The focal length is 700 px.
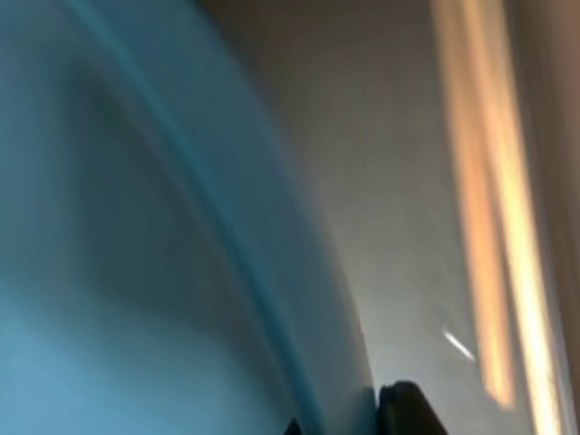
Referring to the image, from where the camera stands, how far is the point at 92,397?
119 mm

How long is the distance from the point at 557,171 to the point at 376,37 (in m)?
0.086

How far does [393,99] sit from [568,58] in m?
0.070

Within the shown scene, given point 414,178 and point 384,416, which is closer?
point 384,416

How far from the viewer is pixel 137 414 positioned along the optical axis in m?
0.117

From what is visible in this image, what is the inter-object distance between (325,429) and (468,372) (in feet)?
0.662

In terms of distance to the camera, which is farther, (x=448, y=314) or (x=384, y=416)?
(x=448, y=314)

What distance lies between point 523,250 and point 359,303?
65mm

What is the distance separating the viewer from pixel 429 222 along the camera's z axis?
25.8 centimetres

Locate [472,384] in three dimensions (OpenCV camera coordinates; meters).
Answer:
(0.070, 0.064, 0.264)

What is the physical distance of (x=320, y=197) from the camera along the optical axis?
0.257 m

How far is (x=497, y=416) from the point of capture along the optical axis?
0.870 feet

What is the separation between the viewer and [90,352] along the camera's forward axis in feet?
0.382

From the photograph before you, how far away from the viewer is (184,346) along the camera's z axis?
111mm

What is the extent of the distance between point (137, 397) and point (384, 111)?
165 millimetres

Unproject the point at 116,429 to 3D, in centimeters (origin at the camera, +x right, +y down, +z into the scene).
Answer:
(-2.8, 3.4, 11.9)

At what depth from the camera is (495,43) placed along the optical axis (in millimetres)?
251

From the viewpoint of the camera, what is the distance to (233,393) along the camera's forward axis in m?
0.110

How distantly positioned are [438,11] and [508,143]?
5.6cm

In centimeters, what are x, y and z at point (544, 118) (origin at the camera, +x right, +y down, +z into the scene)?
(9.7, -3.8, 25.3)
